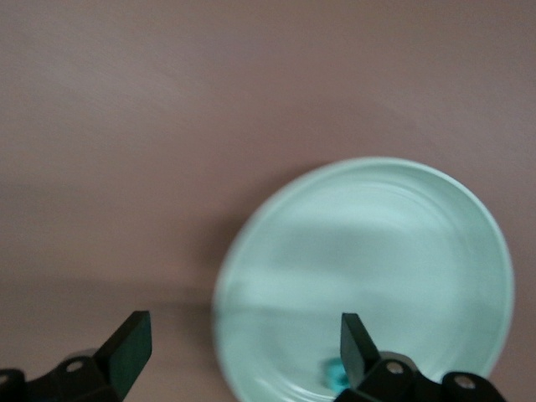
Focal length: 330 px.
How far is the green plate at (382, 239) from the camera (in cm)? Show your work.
True size ~ 19.3 cm
Edges: (214, 300), (508, 253)
Size in the image = sqrt((508 - 214)**2 + (300 - 253)**2) = 298 px
Depth = focal length * true size / size in the image = 330 * 19.3 / 298 = 21.4 cm
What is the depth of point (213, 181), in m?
0.21
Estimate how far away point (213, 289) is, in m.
0.22
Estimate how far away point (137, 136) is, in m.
0.20
